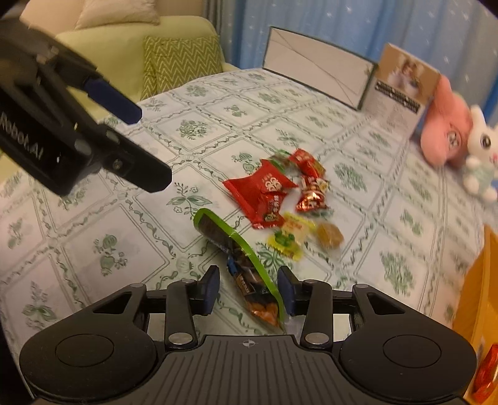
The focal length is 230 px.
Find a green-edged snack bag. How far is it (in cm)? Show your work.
Pixel: (261, 296)
Endpoints: (204, 208), (279, 323)
Size in pixels = √((279 − 204)² + (323 − 208)²) = 137 px
Physical size ≈ 8.5 cm
Depth = focal length × physical size / size in pixels = 230 × 8.5 / 137 = 14.3 cm
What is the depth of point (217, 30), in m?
1.090
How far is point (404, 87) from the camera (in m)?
0.356
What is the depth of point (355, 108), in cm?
44.3
